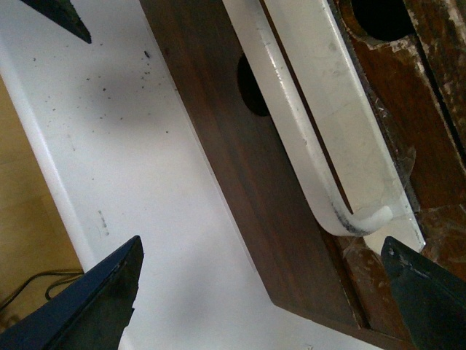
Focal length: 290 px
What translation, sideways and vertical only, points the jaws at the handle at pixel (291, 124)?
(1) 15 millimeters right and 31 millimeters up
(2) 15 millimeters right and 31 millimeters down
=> 1
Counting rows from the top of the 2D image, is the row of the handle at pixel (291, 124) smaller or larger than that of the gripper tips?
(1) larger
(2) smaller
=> 2
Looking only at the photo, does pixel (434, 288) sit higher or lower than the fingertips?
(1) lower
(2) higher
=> 1
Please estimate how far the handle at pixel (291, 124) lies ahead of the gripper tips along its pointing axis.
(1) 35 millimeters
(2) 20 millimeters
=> 1
